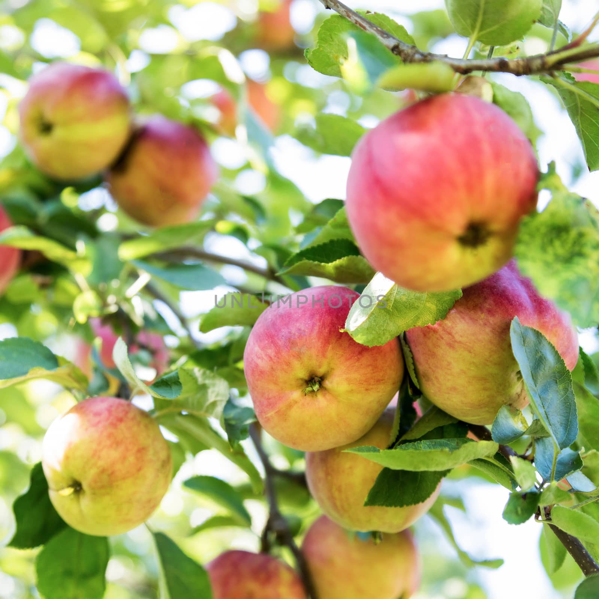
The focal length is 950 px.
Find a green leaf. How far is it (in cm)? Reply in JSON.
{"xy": [428, 454], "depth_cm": 41.6}
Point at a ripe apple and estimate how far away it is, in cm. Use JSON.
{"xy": [441, 192], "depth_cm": 37.0}
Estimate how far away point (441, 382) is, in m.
0.466
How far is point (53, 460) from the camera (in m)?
0.532
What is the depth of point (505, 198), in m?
0.375
